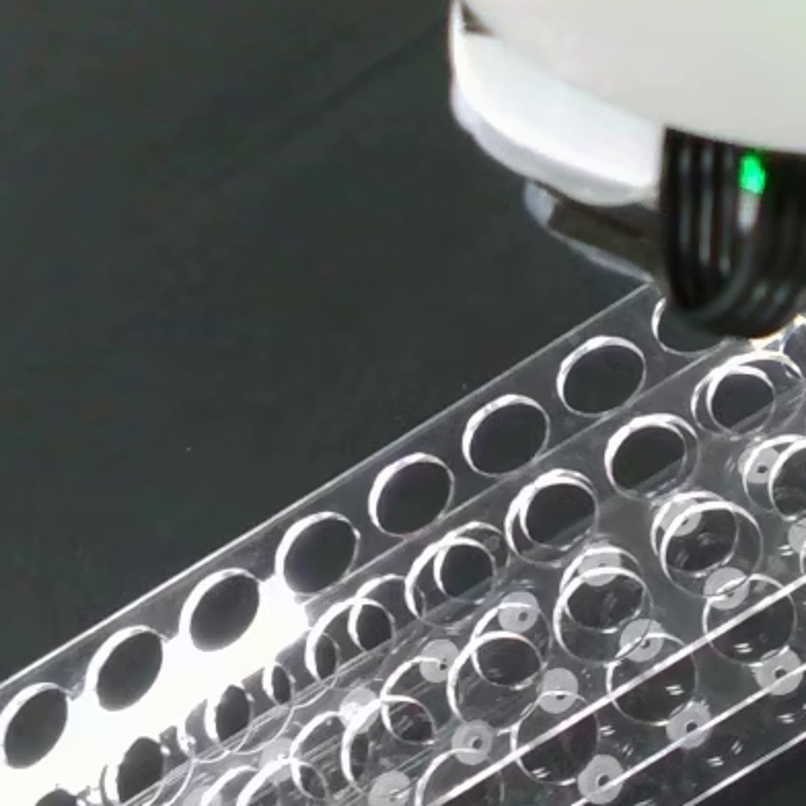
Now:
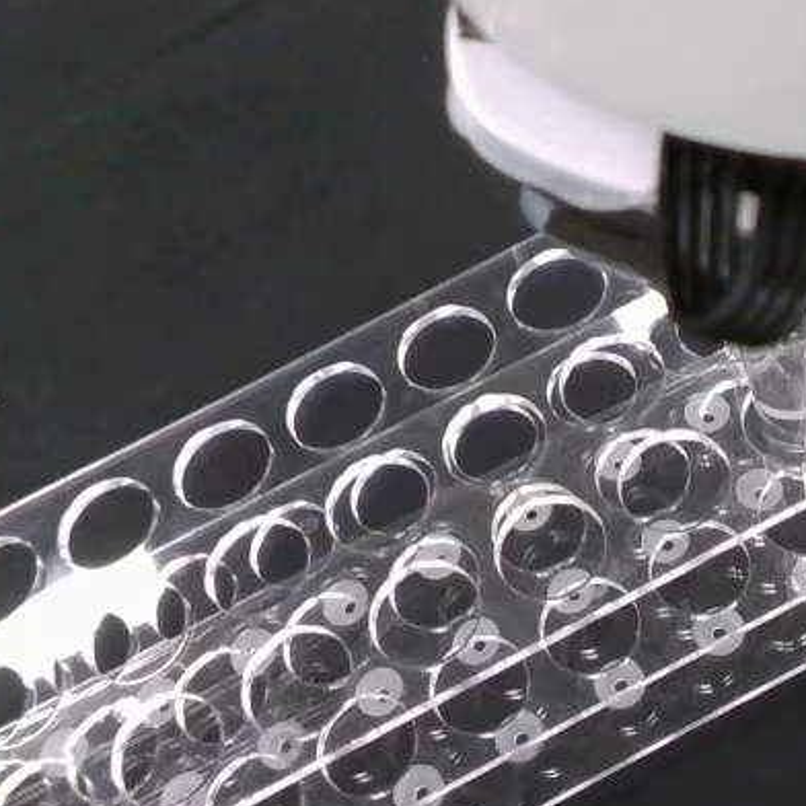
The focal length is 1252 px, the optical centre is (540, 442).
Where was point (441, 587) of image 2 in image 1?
[601, 593]
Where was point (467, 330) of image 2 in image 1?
[618, 357]
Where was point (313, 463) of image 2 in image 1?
[481, 489]
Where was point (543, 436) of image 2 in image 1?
[693, 448]
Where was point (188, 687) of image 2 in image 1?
[392, 694]
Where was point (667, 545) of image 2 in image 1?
out of view
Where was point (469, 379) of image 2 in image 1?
[624, 401]
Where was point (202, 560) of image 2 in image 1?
[399, 579]
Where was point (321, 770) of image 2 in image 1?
[513, 763]
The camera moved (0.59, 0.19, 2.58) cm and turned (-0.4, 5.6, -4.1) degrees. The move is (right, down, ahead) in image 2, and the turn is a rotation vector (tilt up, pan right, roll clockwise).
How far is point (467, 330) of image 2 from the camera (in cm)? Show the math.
In image 1: (618, 357)
Lens distortion: small
Corrected for the turn = (618, 357) rotated by (0.4, -5.6, 4.1) degrees = (502, 350)
Parallax in x = 502 − 467 = 35 px
Pixels from centre = 502 − 540 = -38 px
Depth = (focal length × move right − pixels from centre × move ahead) / parallax = (1252 × 0.59 − (-38) × 2.58) / 35 = (738.68 − (-98.04)) / 35 = 836.72 / 35 = 23.9 cm
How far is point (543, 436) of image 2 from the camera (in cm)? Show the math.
In image 1: (693, 448)
Lens distortion: small
Corrected for the turn = (693, 448) rotated by (0.4, -5.6, 4.1) degrees = (569, 446)
Parallax in x = 569 − 543 = 26 px
Pixels from centre = 569 − 540 = 29 px
Depth = (focal length × move right − pixels from centre × move ahead) / parallax = (1252 × 0.59 − 29 × 2.58) / 26 = (738.68 − 74.82) / 26 = 663.86 / 26 = 25.5 cm
